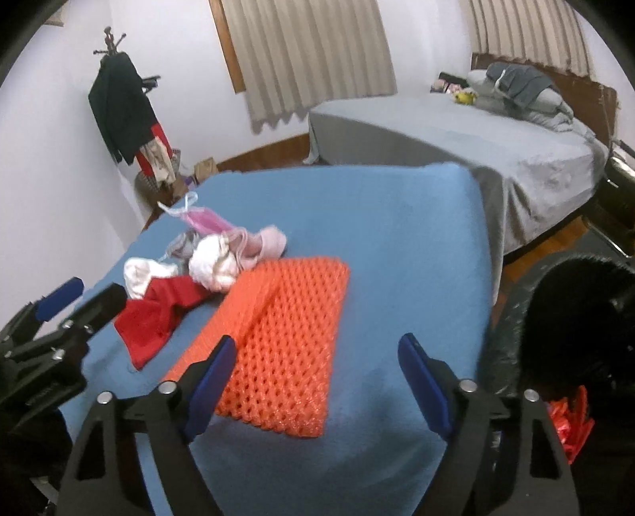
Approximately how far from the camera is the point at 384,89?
2149mm

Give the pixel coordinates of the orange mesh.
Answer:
[285,342]

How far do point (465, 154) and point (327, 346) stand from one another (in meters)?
0.69

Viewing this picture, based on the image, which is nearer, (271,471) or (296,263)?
(271,471)

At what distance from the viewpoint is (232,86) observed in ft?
5.87

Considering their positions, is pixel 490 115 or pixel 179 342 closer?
pixel 179 342

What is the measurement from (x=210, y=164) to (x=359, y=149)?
5.097 ft

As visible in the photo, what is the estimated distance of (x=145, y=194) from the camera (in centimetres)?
156.3

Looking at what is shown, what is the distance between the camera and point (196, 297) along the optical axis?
22.0 cm

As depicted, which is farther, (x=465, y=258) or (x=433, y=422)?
(x=465, y=258)

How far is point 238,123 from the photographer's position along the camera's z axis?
80.35 inches

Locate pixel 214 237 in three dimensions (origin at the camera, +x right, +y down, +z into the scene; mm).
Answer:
(-94, -19, 209)

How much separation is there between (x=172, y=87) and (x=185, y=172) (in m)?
0.90

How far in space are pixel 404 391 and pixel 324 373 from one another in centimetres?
5.3

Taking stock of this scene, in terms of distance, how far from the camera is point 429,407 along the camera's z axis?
6.8 centimetres

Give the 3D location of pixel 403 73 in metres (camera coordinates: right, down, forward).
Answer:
(0.988, -2.169, 2.121)

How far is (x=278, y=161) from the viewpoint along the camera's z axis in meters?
2.31

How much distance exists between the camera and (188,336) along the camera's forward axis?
0.654ft
